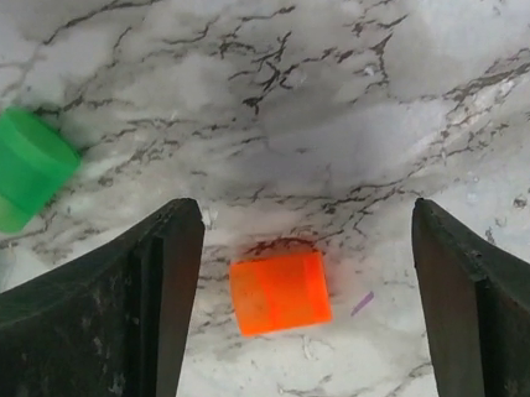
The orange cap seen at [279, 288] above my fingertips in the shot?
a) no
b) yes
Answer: a
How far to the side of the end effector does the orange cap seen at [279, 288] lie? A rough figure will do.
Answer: left 0.01 meters
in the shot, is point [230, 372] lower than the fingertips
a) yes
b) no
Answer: a
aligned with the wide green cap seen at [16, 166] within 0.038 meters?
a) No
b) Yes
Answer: a
